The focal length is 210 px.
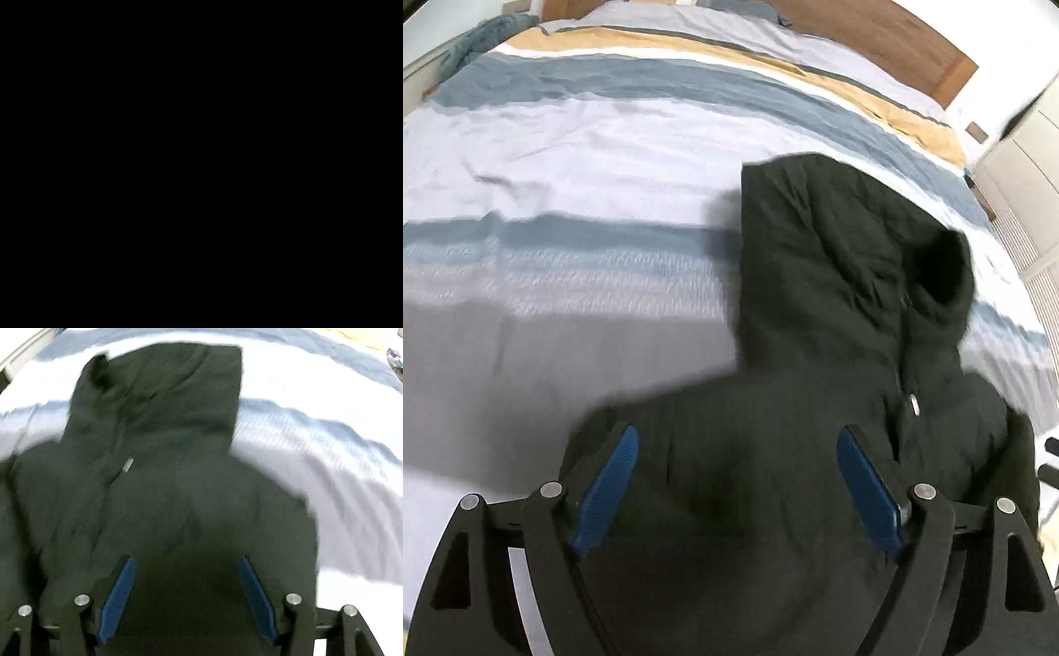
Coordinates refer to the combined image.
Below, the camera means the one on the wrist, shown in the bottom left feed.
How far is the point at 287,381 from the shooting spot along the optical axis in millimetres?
359

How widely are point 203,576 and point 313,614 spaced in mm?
126

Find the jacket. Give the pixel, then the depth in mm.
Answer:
(156, 444), 251 mm

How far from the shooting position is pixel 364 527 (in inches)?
8.58

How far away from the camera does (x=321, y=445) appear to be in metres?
0.279

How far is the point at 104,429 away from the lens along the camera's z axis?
264 millimetres

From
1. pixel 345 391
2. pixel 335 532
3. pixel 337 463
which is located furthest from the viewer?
pixel 345 391

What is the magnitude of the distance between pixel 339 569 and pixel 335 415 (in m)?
0.269

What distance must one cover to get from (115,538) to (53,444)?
200 mm

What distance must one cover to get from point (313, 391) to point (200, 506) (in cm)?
34.4

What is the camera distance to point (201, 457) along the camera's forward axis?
232 mm

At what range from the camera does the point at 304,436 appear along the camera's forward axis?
0.946 feet

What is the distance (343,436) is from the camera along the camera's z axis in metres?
0.285

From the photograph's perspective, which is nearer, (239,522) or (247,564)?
(247,564)

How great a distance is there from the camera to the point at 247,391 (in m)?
0.348

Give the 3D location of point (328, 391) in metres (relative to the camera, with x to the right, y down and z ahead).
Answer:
(0.274, -0.217, 0.347)

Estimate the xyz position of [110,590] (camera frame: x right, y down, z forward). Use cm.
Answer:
(-3.8, 4.1, 7.6)

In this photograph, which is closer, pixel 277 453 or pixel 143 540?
pixel 143 540
